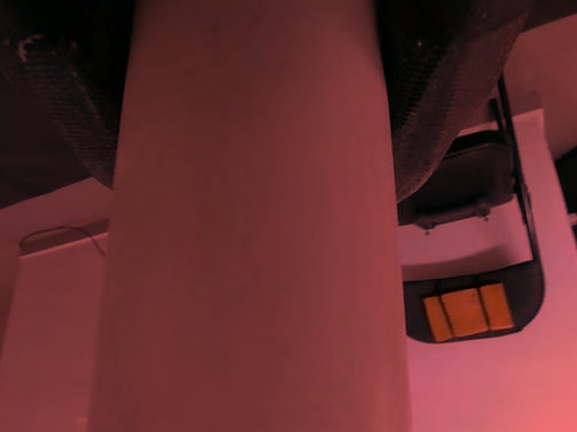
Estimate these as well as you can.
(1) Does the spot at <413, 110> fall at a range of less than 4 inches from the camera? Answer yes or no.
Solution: yes
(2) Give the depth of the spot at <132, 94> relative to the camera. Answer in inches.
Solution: 2.5 inches
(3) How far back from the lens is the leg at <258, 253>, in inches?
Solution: 2.1 inches
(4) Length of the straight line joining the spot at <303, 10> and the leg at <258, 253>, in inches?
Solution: 1.2 inches
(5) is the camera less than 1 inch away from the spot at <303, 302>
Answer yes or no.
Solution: no
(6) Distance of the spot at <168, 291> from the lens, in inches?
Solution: 2.1 inches
